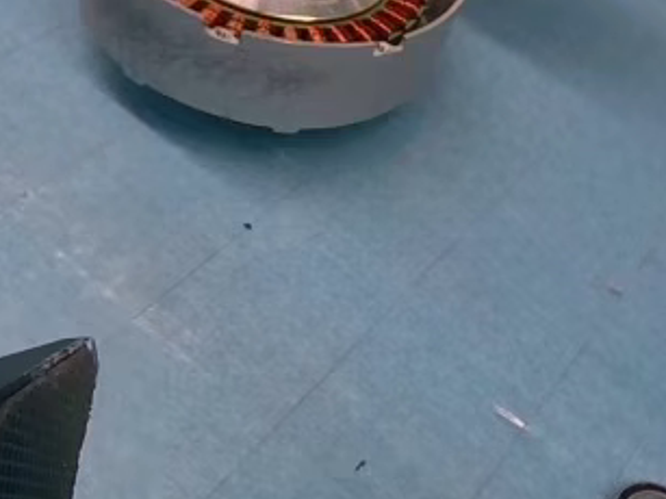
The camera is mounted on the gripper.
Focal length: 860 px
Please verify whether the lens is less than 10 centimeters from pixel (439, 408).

No.

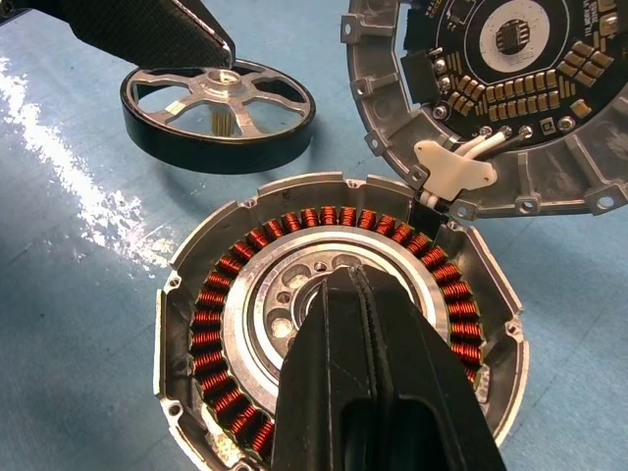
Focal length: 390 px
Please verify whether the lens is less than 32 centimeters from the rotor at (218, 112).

Yes.

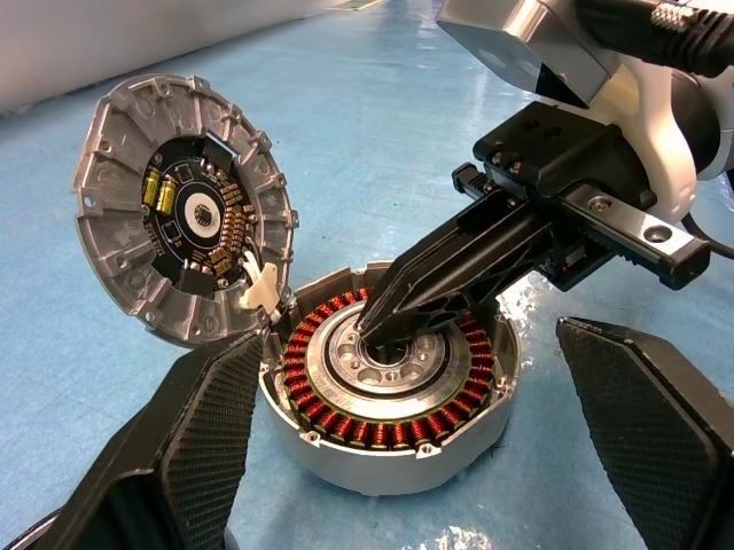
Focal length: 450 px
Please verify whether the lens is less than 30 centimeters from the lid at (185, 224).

Yes.

